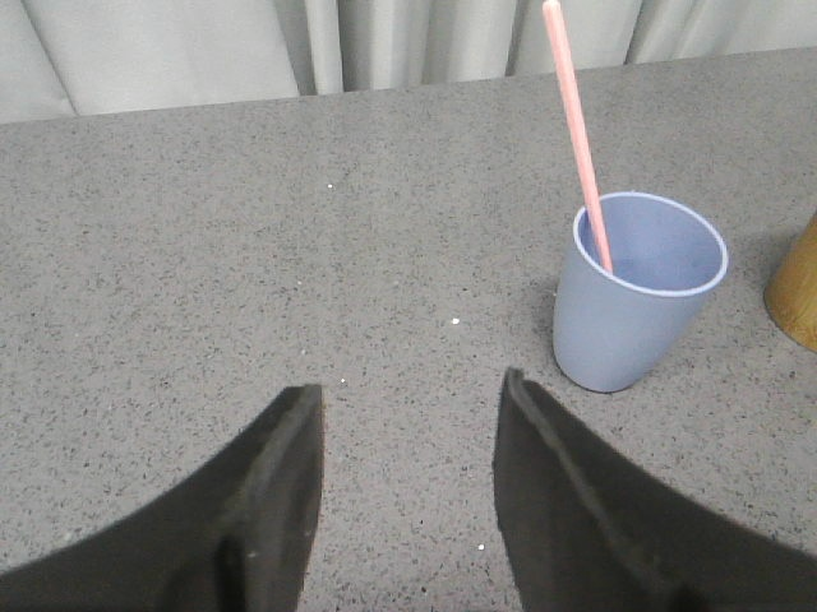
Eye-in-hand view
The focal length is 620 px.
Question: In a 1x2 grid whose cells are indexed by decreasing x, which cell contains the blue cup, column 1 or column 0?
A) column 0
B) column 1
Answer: A) column 0

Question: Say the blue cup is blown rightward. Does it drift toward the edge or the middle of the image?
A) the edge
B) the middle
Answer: A) the edge

